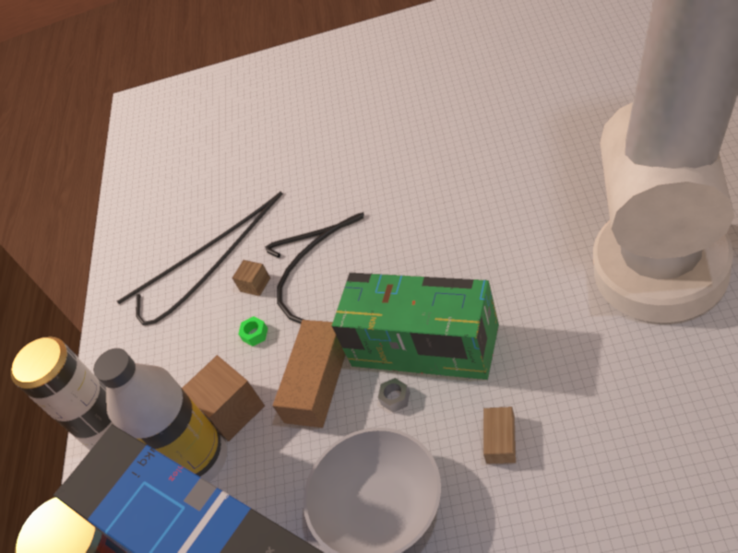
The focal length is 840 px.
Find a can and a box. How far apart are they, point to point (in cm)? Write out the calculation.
Can: at (63, 388), depth ≈ 74.1 cm
Box: at (418, 324), depth ≈ 73.6 cm
Offset across the image ≈ 31.8 cm
Depth offset = 74.1 - 73.6 = 0.5 cm
Total distance = √(offset across the image² + depth offset²) = √(31.8² + 0.5²) = 31.8 cm
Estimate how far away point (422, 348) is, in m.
0.75
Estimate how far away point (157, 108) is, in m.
1.16
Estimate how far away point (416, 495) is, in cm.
71.1
